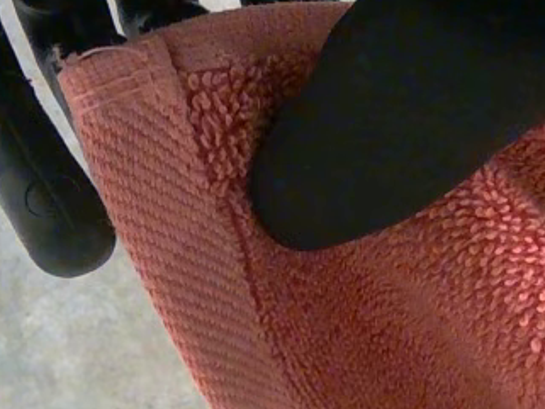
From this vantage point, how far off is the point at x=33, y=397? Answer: about 61.9 cm
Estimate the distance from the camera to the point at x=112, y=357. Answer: about 62.7 cm
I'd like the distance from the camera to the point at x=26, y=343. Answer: about 62.7 cm
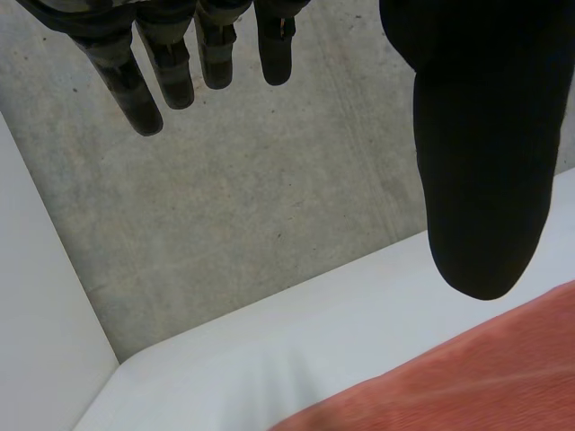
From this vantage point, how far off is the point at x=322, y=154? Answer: about 66.2 cm
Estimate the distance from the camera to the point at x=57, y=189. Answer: about 61.0 cm
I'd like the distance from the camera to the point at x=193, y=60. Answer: about 61.8 cm
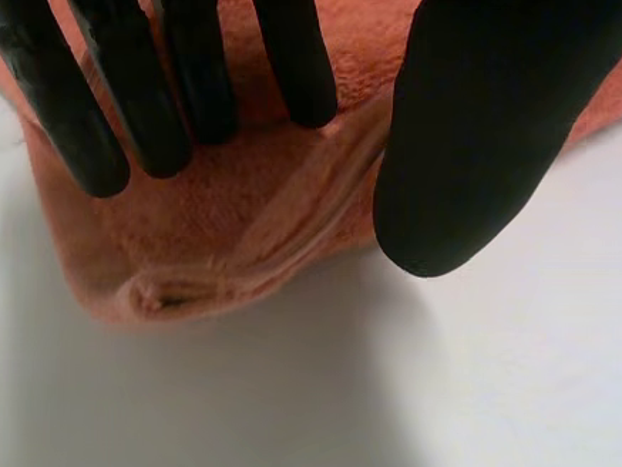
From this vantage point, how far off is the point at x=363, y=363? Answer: about 14.5 cm
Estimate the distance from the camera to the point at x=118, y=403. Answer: about 13.9 cm
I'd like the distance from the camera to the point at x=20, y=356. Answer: about 14.5 cm
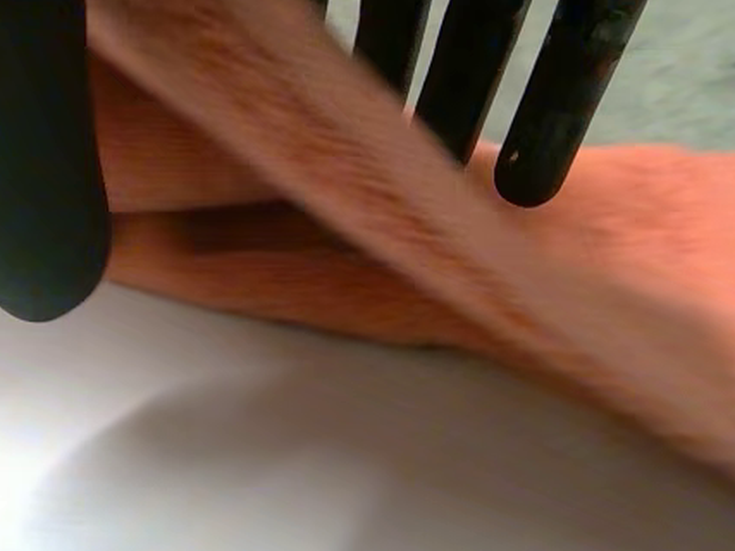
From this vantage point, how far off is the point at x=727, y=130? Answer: about 53.2 cm
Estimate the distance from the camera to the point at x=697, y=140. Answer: about 54.2 cm
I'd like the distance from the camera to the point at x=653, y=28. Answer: about 52.9 cm
